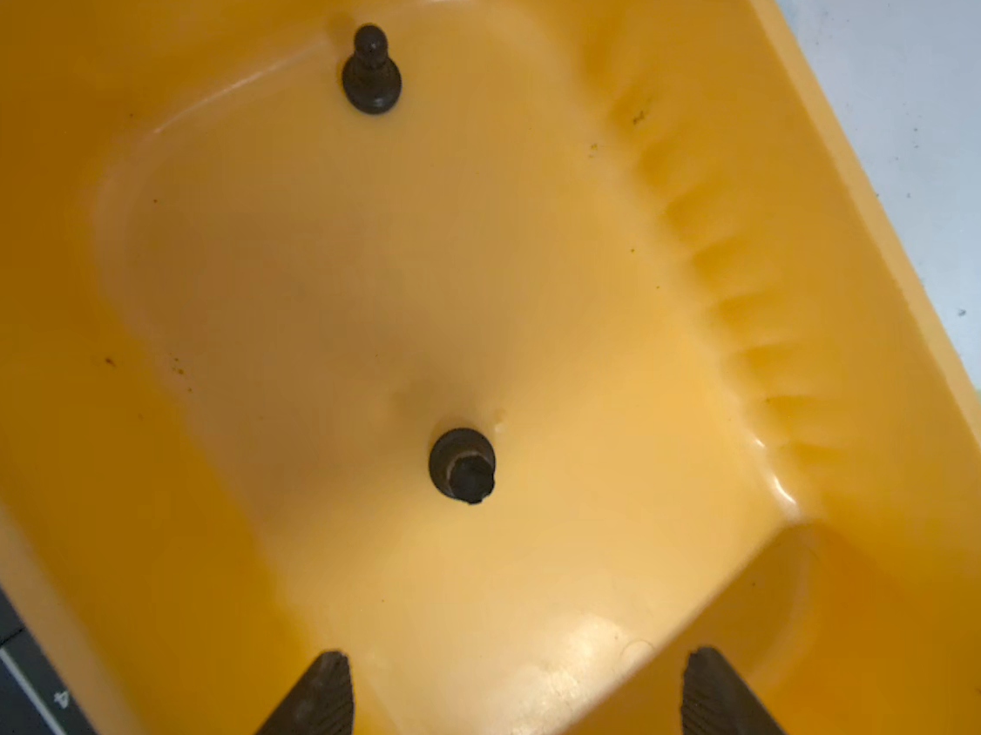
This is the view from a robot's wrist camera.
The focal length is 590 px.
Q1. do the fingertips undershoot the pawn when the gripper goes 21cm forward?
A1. no

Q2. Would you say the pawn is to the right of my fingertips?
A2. no

